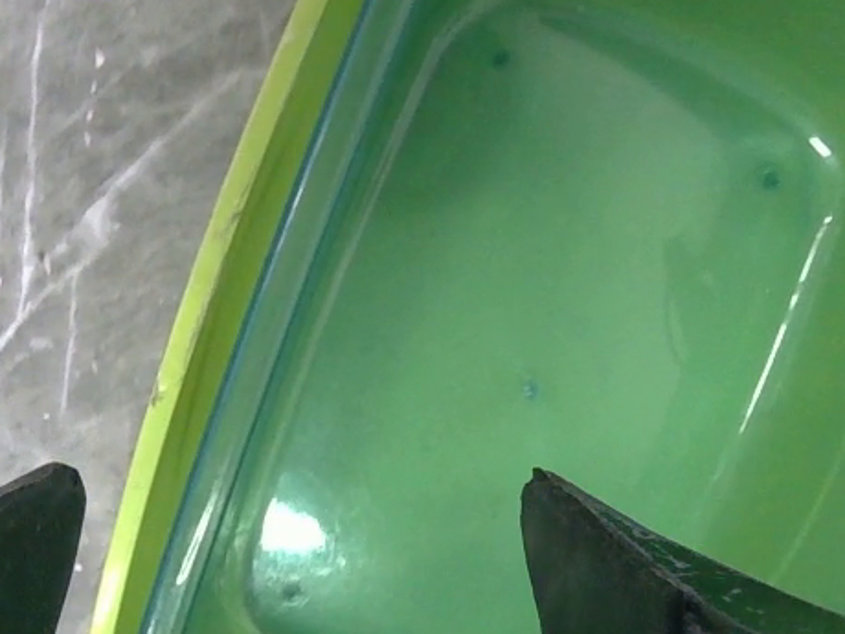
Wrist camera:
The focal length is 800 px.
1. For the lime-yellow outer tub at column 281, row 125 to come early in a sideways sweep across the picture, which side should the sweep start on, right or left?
left
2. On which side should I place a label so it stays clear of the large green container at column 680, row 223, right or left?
left
